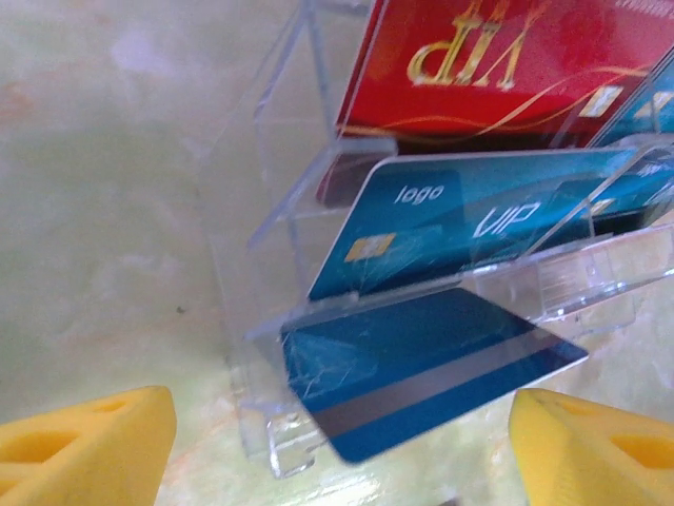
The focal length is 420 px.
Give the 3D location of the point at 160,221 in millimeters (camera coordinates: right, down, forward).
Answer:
(-60, -10, 139)

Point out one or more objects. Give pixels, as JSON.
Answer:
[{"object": "clear tiered stand", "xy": [253, 317]}, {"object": "lowest blue card", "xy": [432, 370]}]

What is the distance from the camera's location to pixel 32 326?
0.12 meters

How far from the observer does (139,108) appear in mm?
140

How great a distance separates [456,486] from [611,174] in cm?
14.6

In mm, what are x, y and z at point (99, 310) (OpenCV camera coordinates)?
(-74, 18, 128)

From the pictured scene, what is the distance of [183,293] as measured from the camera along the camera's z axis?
140 millimetres

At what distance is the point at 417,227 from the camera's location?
9.4 centimetres

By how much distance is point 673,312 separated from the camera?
0.29 metres

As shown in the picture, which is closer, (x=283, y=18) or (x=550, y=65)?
(x=550, y=65)

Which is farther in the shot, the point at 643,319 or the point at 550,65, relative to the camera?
the point at 643,319

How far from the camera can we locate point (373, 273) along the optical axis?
103 millimetres

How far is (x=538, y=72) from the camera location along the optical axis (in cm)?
8.6

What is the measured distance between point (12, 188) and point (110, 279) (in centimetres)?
3.8

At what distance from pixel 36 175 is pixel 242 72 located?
0.08 m

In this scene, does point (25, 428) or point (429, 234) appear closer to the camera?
point (25, 428)

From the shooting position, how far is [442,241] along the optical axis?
105 mm

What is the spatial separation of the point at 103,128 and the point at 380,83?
10.6 centimetres
